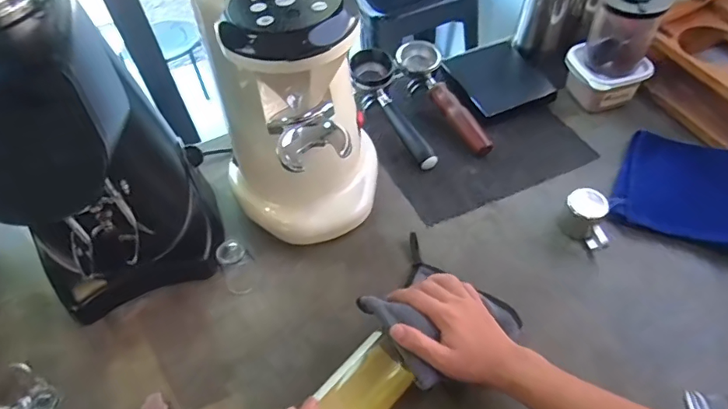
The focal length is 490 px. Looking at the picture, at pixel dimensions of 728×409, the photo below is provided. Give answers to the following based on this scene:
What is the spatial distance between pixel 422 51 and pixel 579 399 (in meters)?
0.568

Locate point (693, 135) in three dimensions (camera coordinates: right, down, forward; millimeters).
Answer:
(491, -103, 732)

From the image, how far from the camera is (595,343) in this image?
0.559 meters

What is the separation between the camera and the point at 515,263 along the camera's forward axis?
619 millimetres

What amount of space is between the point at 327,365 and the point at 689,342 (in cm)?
41.3

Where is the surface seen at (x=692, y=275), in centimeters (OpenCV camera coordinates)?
(40.5, 8.8, 60.5)

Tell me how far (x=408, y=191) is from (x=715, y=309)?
15.68 inches

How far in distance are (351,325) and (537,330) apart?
0.700 ft

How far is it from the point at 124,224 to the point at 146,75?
0.978 metres

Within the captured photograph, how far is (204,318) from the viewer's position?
604 mm

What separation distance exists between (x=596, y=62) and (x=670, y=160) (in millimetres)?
181

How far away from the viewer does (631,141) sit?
70.7 cm

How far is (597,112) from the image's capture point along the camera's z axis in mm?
768

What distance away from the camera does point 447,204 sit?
0.685m

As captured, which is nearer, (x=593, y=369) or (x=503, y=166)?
(x=593, y=369)

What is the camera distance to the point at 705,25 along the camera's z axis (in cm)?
75.6

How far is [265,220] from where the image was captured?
66.3cm

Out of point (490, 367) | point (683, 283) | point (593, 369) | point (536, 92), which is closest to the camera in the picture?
point (490, 367)

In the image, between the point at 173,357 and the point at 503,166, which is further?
the point at 503,166

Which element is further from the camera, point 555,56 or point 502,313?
point 555,56

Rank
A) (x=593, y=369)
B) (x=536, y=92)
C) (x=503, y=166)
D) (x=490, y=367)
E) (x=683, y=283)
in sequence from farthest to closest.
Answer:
(x=536, y=92) → (x=503, y=166) → (x=683, y=283) → (x=593, y=369) → (x=490, y=367)

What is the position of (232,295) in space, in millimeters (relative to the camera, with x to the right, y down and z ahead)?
(-165, 115, 620)

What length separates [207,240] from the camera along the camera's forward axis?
0.635 meters
